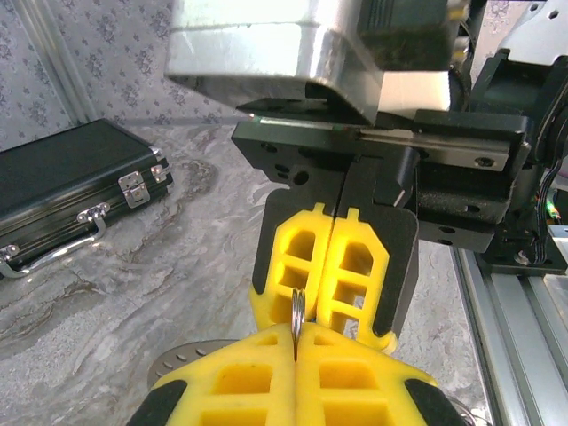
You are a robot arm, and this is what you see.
**How far back from the lens is the black case at (72, 190), in centimetres? Answer in JSON.**
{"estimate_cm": 36.8}

**Say whether the surface at (256, 245) is located less than 50 cm from the camera that shot this. Answer in JSON.**
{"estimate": true}

**For the surface at (122, 13) and the surface at (43, 158), whose distance to the camera is larger? Answer in JSON.**
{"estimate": "surface at (122, 13)"}

